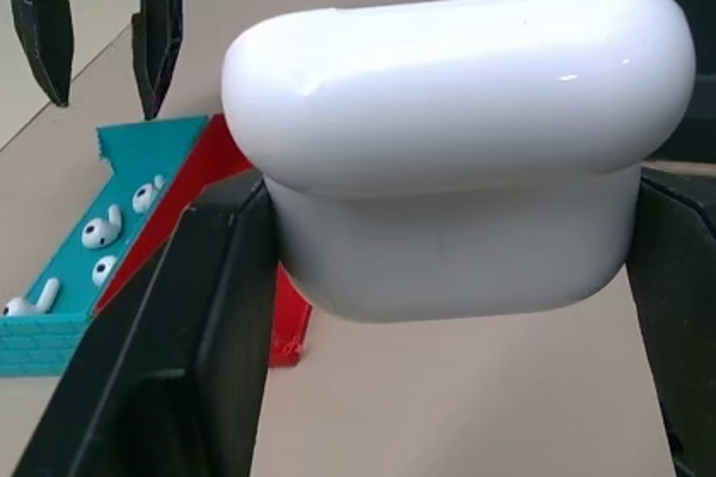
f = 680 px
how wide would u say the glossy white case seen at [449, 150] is Approximately 4.4 centimeters.
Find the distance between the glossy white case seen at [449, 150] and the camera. Approximately 7.2 centimeters.
